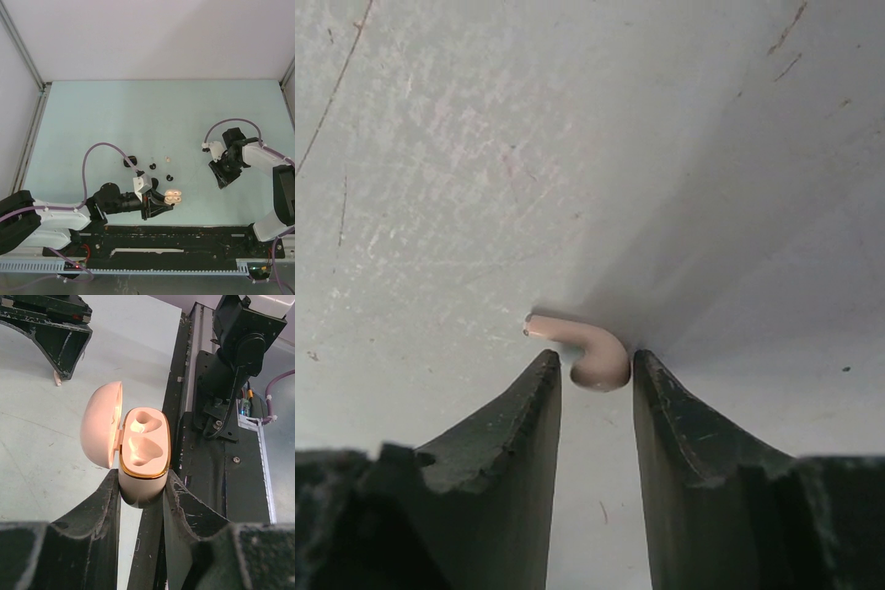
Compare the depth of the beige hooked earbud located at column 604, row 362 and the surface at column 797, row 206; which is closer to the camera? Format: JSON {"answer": "surface at column 797, row 206"}
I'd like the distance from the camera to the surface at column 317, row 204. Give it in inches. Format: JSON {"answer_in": 5}
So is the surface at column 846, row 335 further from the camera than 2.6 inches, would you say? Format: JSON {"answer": true}
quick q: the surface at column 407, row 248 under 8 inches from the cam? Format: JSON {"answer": true}
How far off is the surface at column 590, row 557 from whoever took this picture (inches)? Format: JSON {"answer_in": 9}
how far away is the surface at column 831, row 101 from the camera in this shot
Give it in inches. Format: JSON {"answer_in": 4}
